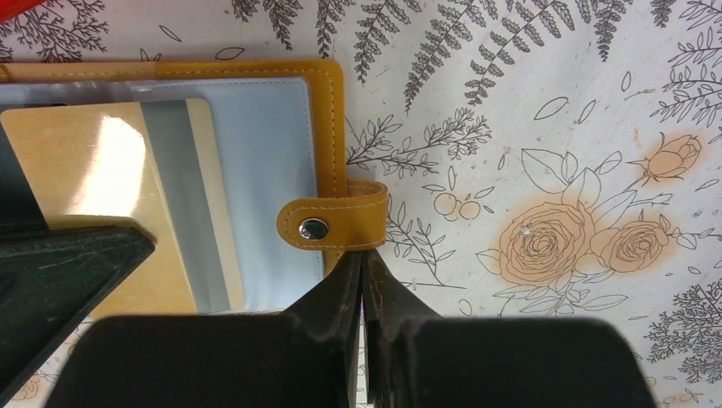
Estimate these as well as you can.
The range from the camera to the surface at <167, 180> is 12.1 centimeters.
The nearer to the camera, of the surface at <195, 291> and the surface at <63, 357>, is the surface at <195, 291>.
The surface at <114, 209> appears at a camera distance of 12.1 centimeters.
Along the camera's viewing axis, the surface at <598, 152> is 13.7 centimeters out.
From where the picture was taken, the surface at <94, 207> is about 11.9 centimeters away.
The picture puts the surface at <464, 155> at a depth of 13.6 centimeters.
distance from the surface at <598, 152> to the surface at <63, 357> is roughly 24.4 centimeters
